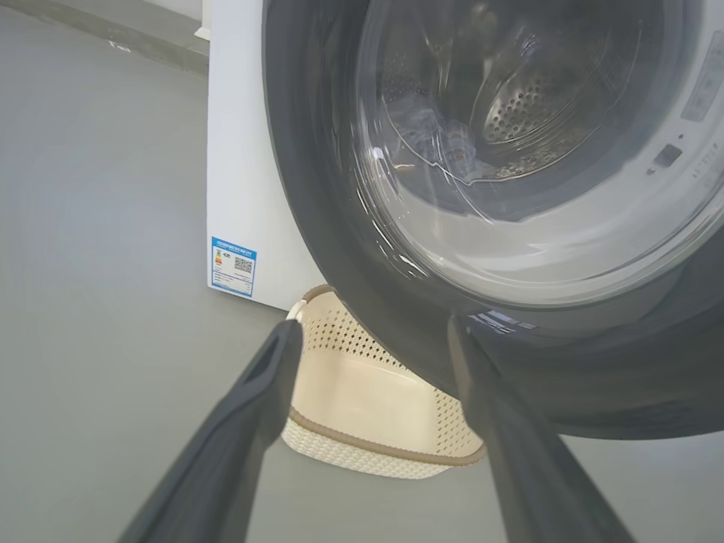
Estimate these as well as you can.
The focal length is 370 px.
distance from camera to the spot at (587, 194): 41 cm
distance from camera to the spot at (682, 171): 36 cm
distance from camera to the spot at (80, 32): 105 cm
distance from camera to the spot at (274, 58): 32 cm
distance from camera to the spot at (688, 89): 32 cm
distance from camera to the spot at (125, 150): 78 cm
